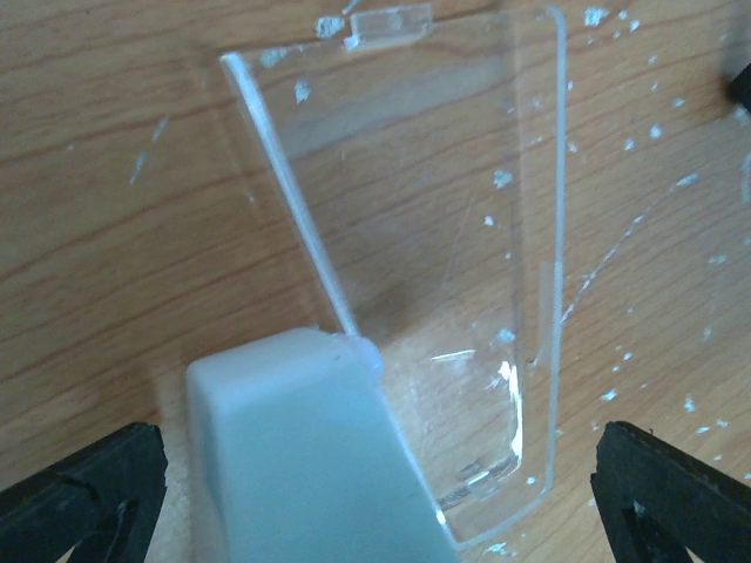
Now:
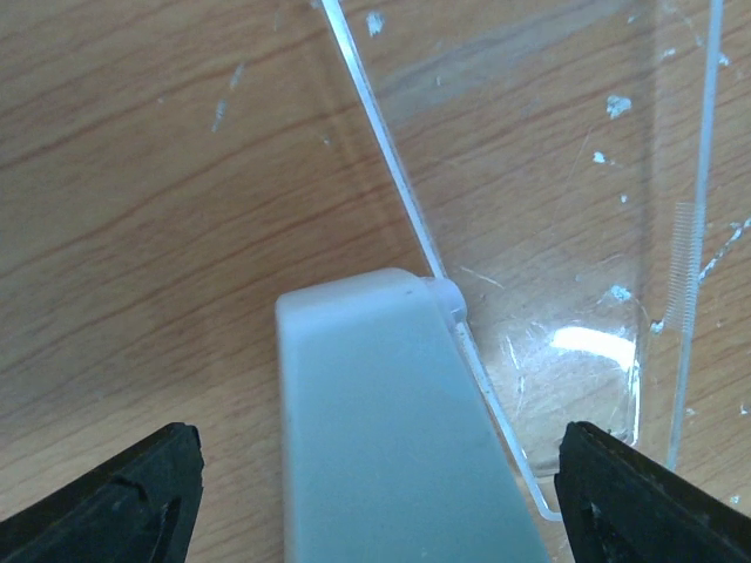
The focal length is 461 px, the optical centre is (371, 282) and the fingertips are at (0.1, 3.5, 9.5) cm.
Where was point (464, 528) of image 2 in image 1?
out of view
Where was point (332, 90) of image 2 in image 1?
[256, 150]
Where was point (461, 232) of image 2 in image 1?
[375, 287]
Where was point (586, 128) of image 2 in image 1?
[478, 196]
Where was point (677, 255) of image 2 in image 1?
[543, 305]
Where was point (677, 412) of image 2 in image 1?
[551, 434]
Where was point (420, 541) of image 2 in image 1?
out of view
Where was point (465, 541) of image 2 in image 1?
out of view
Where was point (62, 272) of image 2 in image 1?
out of view
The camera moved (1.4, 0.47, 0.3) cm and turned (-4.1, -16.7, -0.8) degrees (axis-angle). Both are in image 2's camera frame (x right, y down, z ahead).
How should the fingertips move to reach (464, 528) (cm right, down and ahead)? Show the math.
Same point in image 1: out of view, so can't triangulate
Depth by eye ≈ 7.6 cm
Right of the camera = (x - centre x) · depth / focal length = (464 - 371) · 7.6 / 461 = 1.5 cm
Down from the camera = (y - centre y) · depth / focal length = (528 - 282) · 7.6 / 461 = 4.1 cm
Offset = (right, down, depth) - fingertips = (1.5, 4.1, 7.6) - (0.1, 3.5, 9.5) = (1.4, 0.6, -1.9) cm
Between the fingers? yes
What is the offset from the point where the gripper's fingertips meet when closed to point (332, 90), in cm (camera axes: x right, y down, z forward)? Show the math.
Same point in image 1: (256, 150)
Lens distortion: small
Corrected for the turn = (256, 150) rotated by (4.1, 16.7, 0.8) degrees = (394, 117)
Disparity in x = 394 - 332 = 62 px
Pixels from centre = 394 - 371 = 23 px
Depth = (focal length · move right - pixels from centre · move ahead) / disparity = (461 · 1.4 - 23 · 0.3) / 62 = (645.4 - 6.9) / 62 = 638.5 / 62 = 10.3 cm
Right of the camera = (x - centre x) · depth / focal length = (332 - 371) · 10.3 / 461 = -0.9 cm
Down from the camera = (y - centre y) · depth / focal length = (90 - 282) · 10.3 / 461 = -4.3 cm
Offset = (right, down, depth) - fingertips = (-0.9, -4.3, 10.3) - (0.1, 3.5, 9.5) = (-1.0, -7.8, 0.8) cm
Between the fingers? no
